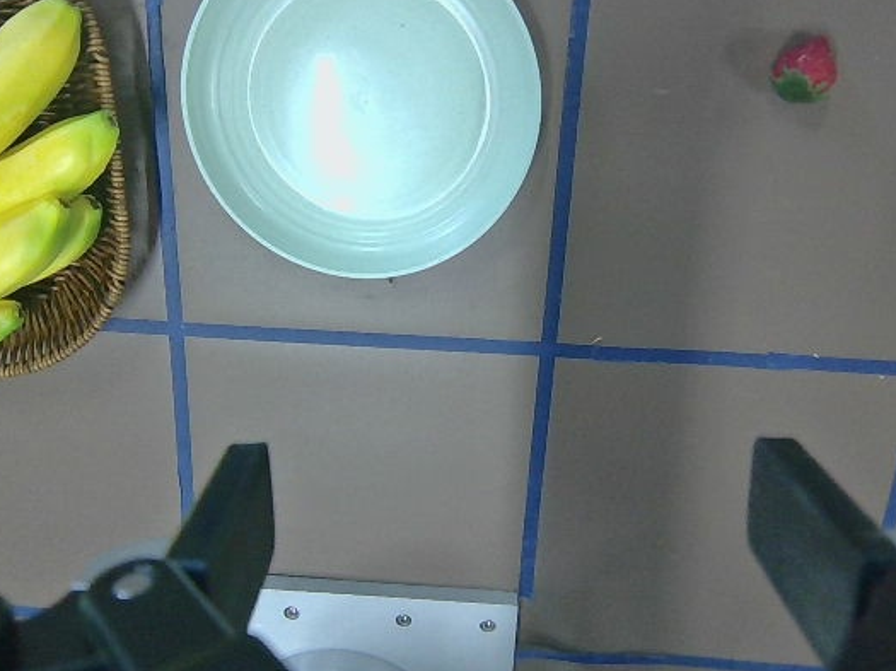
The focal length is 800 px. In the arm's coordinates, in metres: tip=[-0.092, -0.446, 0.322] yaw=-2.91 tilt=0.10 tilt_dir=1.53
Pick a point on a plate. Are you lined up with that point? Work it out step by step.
Plate: at (360, 77)
Where the gripper would land: (499, 167)
Error right in the image ~ -0.078 m
Error up in the image ~ 0.050 m
Image right, in the arm's axes = (cos(yaw), sin(yaw)) = (cos(-2.91), sin(-2.91)) = (-0.973, -0.230)
Image up, in the arm's axes = (-sin(yaw), cos(yaw)) = (0.230, -0.973)
Move = error right * image right + error up * image up = -0.078 * (-0.973, -0.230) + 0.050 * (0.230, -0.973) = (0.087, -0.031) m
Target = tip + move = (-0.092, -0.446) + (0.087, -0.031) = (-0.005, -0.477) m
Distance to move = sqrt(0.087**2 + (-0.031)**2) = 0.092 m
Lined up (within 0.02 m)? 0.092 >= 0.02, so no
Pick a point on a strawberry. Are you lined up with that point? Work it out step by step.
Strawberry: at (804, 72)
Where the gripper would land: (499, 167)
Error right in the image ~ 0.159 m
Error up in the image ~ 0.051 m
Image right, in the arm's axes = (cos(yaw), sin(yaw)) = (cos(-2.91), sin(-2.91)) = (-0.973, -0.230)
Image up, in the arm's axes = (-sin(yaw), cos(yaw)) = (0.230, -0.973)
Move = error right * image right + error up * image up = 0.159 * (-0.973, -0.230) + 0.051 * (0.230, -0.973) = (-0.143, -0.086) m
Target = tip + move = (-0.092, -0.446) + (-0.143, -0.086) = (-0.235, -0.532) m
Distance to move = sqrt((-0.143)**2 + (-0.086)**2) = 0.167 m
Lined up (within 0.02 m)? 0.167 >= 0.02, so no
